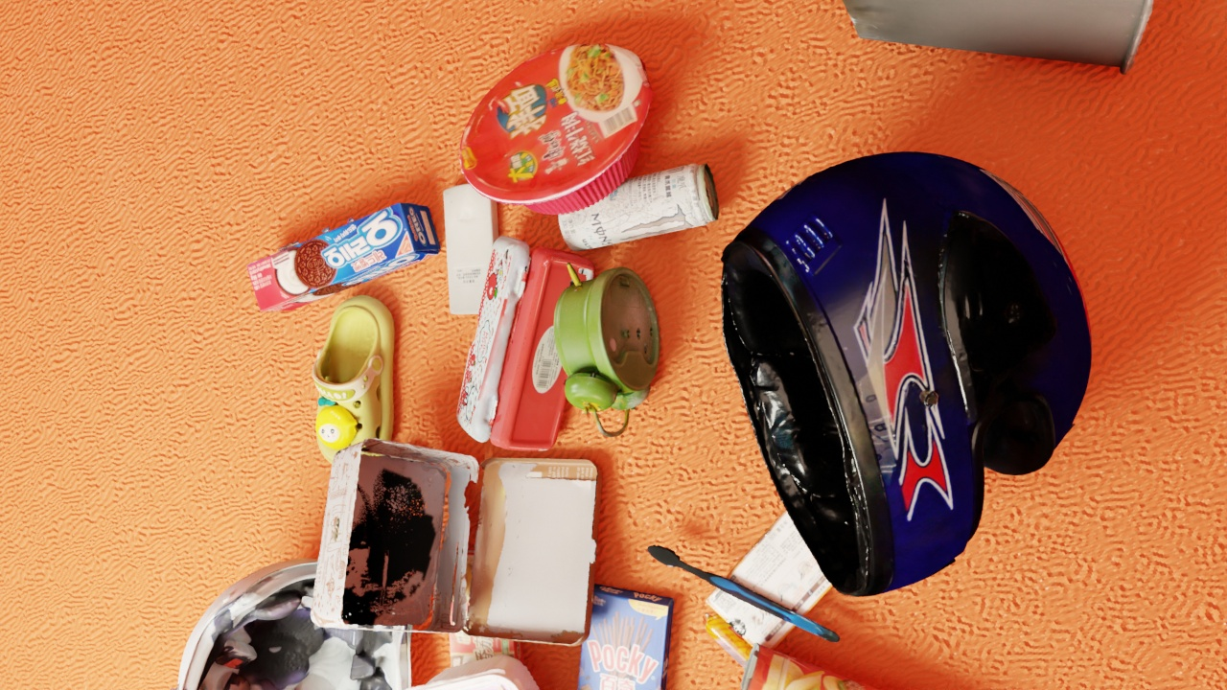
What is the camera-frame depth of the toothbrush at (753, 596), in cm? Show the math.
Edges: (648, 548), (838, 641)
True size parallel to the image plane ≈ 19.5 cm
Size in the image = √((838 − 648)² + (641 − 548)²) = 212 px
Focal length ≈ 880 px
Distance from the camera = focal length × true size ÷ size in the image = 880 × 19.5 ÷ 212 = 80.9 cm
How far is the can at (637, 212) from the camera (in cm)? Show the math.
Edges: (558, 225), (715, 191)
True size parallel to the image plane ≈ 15.3 cm
Size in the image = √((715 − 558)² + (225 − 191)²) = 161 px
Distance from the camera = focal length × true size ÷ size in the image = 880 × 15.3 ÷ 161 = 83.6 cm
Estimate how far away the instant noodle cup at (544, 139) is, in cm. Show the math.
Edges: (466, 127), (643, 126)
True size parallel to the image plane ≈ 16.7 cm
Size in the image = √((643 − 466)² + (127 − 126)²) = 177 px
Distance from the camera = focal length × true size ÷ size in the image = 880 × 16.7 ÷ 177 = 83.0 cm
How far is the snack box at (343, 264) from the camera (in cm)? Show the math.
Edges: (254, 292), (433, 224)
True size parallel to the image plane ≈ 20.6 cm
Size in the image = √((433 − 254)² + (292 − 224)²) = 191 px
Distance from the camera = focal length × true size ÷ size in the image = 880 × 20.6 ÷ 191 = 94.9 cm
